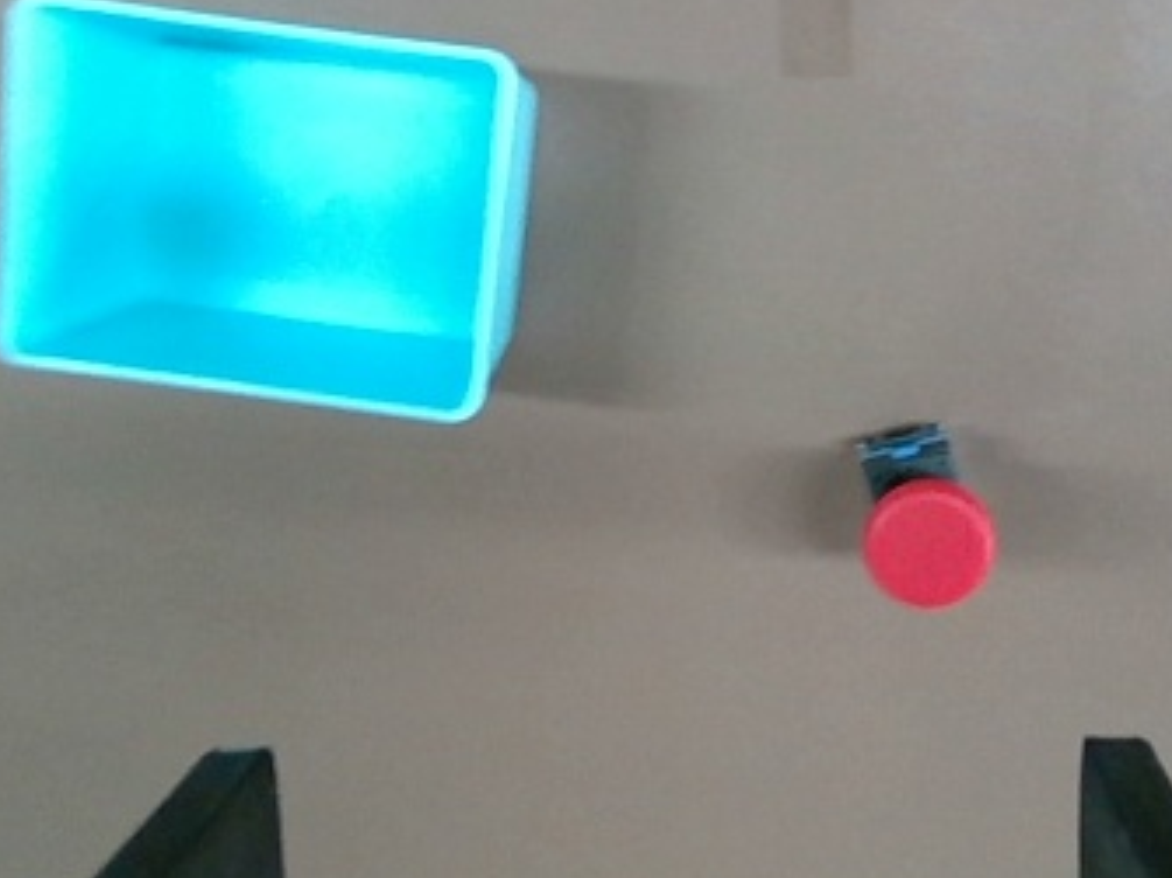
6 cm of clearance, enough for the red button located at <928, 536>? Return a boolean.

True

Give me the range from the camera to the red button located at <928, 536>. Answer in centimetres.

40 cm

